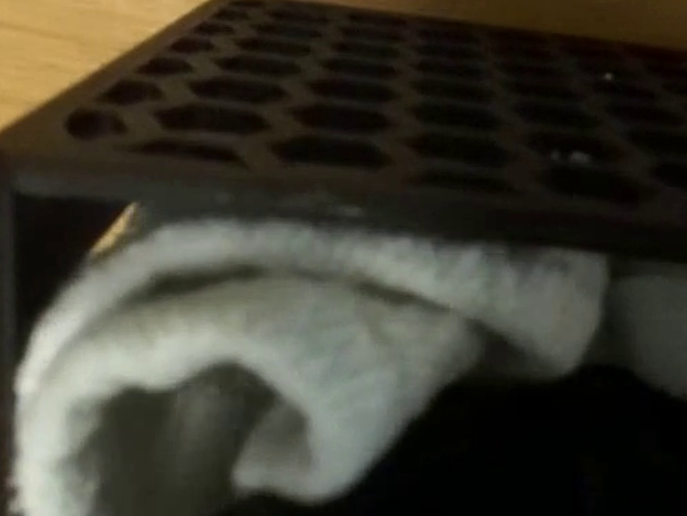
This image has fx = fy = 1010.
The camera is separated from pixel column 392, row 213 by 4.0 inches.
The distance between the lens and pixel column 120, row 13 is 9.2 inches.
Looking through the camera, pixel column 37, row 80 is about 9.5 inches away.
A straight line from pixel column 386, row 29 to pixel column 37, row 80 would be 3.5 inches long.
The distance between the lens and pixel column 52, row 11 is 9.3 inches.
